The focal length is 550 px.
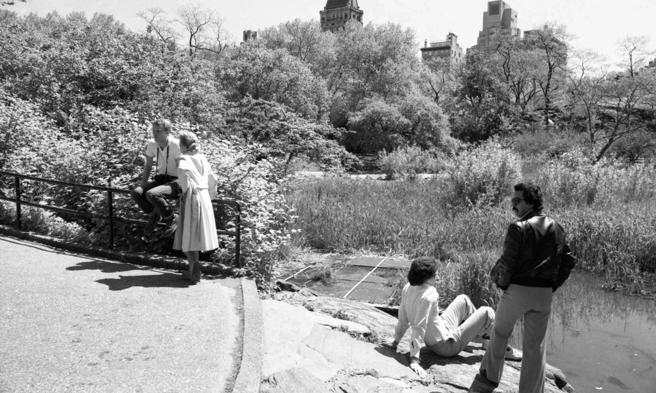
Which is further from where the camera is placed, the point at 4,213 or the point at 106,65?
the point at 106,65

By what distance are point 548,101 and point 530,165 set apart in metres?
26.0

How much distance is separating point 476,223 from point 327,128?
10.7 meters

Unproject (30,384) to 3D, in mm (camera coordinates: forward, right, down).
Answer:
(3670, -1977, 1251)

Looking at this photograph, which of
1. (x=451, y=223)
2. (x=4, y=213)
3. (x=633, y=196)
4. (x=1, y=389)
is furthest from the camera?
(x=633, y=196)

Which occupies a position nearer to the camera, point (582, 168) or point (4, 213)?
point (4, 213)

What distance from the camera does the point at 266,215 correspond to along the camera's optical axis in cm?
713

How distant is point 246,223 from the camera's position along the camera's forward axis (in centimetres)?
682

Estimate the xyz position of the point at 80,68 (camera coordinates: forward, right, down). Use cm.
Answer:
(1577, -705, -365)

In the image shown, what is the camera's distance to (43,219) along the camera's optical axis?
28.7 ft

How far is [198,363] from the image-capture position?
4.11 meters

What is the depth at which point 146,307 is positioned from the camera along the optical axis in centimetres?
529

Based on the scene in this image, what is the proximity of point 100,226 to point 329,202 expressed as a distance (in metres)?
6.51

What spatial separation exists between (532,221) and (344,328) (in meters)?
2.24

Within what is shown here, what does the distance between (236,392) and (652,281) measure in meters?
8.57

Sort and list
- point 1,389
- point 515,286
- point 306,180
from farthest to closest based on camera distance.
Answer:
point 306,180, point 515,286, point 1,389

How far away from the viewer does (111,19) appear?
62.3 m

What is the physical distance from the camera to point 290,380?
4.14 m

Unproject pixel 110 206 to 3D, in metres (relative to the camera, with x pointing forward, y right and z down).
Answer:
(7.19, -2.83, 0.13)

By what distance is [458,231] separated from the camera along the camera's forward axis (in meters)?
10.8

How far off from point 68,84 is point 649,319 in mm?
15209

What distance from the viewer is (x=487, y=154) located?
15.5m

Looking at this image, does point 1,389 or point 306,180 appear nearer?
point 1,389
